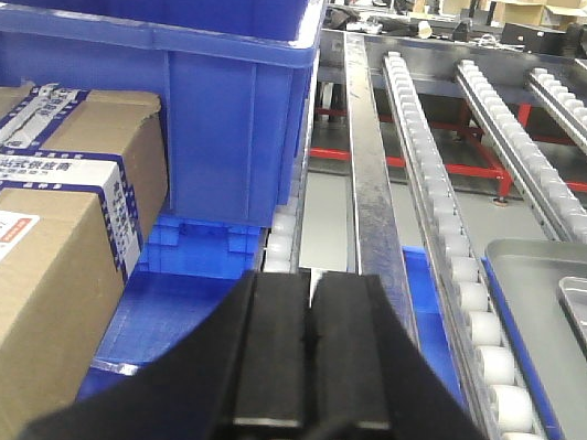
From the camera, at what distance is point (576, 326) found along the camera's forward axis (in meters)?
0.41

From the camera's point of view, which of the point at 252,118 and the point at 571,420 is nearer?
the point at 571,420

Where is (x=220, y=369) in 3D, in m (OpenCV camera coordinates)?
(-0.011, 0.022, 0.080)

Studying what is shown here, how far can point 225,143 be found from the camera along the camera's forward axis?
0.43 meters

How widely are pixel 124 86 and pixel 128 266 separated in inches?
5.53

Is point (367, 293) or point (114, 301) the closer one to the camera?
point (367, 293)

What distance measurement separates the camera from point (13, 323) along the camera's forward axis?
232mm

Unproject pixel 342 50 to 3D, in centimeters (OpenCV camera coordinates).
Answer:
(9.4, -32.7, 103.0)

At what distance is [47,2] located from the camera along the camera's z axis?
0.64 meters

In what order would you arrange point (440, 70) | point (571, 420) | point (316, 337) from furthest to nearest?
point (440, 70) > point (571, 420) > point (316, 337)

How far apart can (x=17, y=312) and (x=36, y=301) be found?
1.5 centimetres

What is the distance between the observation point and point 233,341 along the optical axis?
8.9 cm

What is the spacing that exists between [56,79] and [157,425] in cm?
40.6

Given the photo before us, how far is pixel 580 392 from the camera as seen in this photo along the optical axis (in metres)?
0.36

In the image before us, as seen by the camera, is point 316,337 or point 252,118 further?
point 252,118

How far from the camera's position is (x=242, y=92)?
40.5 centimetres

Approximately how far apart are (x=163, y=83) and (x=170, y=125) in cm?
3.3

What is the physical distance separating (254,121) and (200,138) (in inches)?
1.84

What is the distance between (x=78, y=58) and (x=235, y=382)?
1.255ft

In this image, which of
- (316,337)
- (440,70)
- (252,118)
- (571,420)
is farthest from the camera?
(440,70)

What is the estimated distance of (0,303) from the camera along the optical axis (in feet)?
0.78

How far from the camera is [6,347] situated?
227mm

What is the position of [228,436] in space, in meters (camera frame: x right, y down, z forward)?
(-0.008, 0.028, 0.073)
